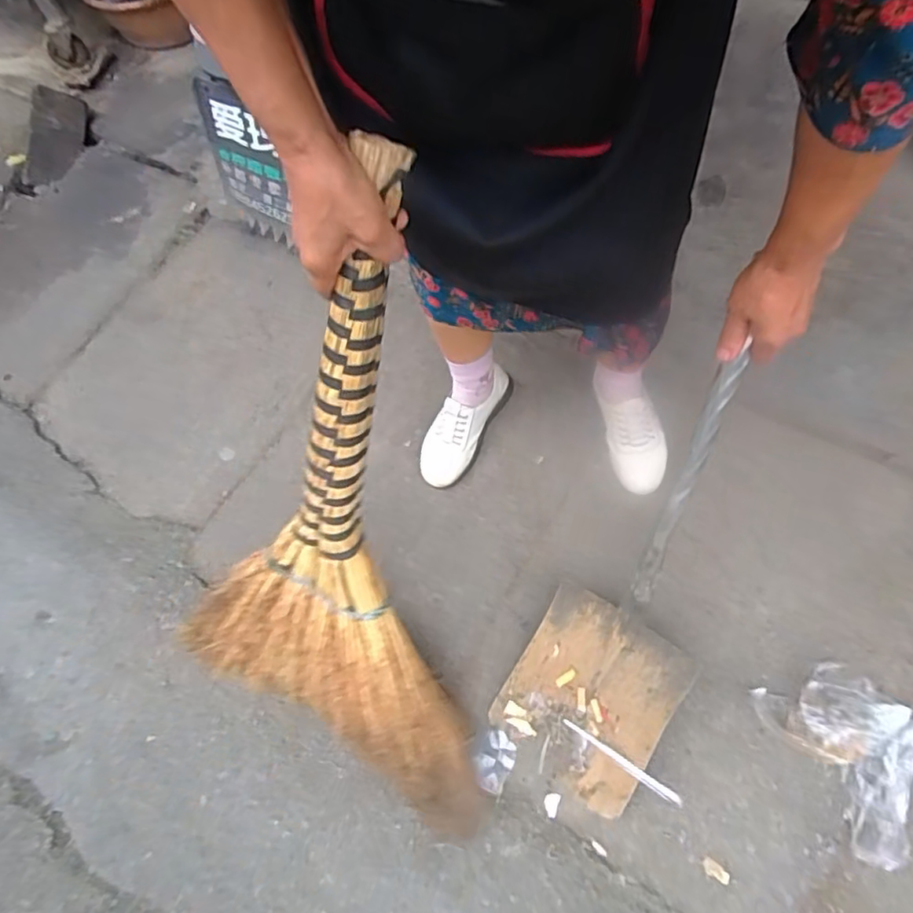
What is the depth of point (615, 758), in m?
0.793
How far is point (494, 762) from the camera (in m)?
0.841
